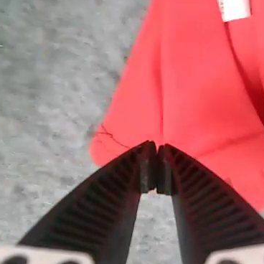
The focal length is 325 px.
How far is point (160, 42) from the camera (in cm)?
17.5
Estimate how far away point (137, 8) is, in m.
0.166
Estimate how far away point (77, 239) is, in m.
0.082
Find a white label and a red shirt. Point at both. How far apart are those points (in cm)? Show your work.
White label: pixel (234, 2), depth ≈ 17.0 cm
Red shirt: pixel (254, 71), depth ≈ 18.3 cm
Difference across the image ≈ 3.8 cm
Depth difference = 18.3 − 17.0 = 1.3 cm
Distance = √(difference across the image² + depth difference²) = √(3.8² + 1.3²) = 4.0 cm
